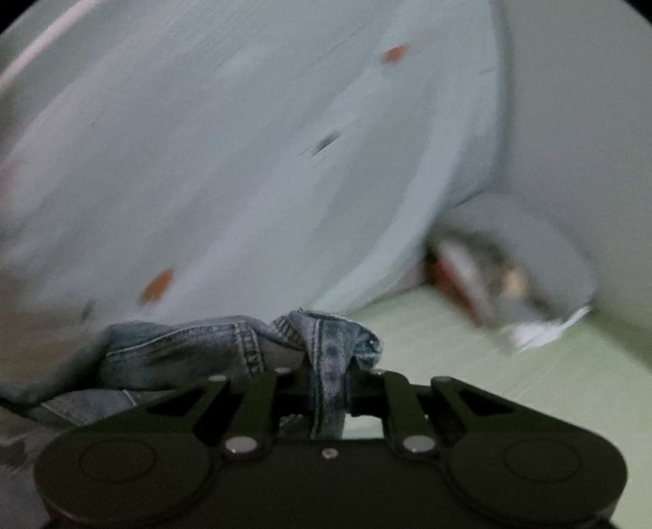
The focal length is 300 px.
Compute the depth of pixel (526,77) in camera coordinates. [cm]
About 52.3 centimetres from the camera.
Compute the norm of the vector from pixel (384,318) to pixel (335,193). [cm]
Approximately 27.6 centimetres.
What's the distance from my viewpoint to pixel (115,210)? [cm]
I'd say 30.0 centimetres.
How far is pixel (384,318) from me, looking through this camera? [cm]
Looks like 60.2 centimetres.
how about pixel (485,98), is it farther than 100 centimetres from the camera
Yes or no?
No.
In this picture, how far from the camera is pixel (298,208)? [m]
Its depth is about 0.432 metres.
